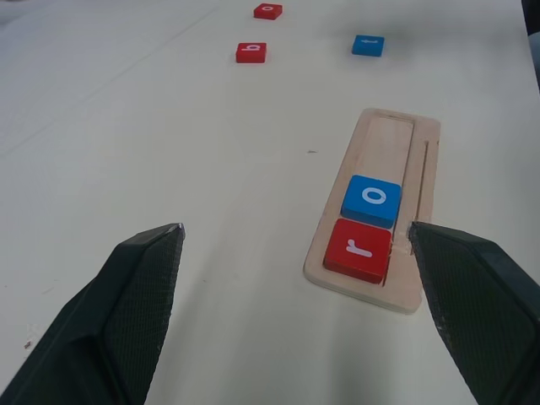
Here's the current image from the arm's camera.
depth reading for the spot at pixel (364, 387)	134 mm.
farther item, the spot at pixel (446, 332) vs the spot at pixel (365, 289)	The spot at pixel (365, 289).
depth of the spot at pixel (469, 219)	191 mm.
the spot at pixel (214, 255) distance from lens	180 mm.
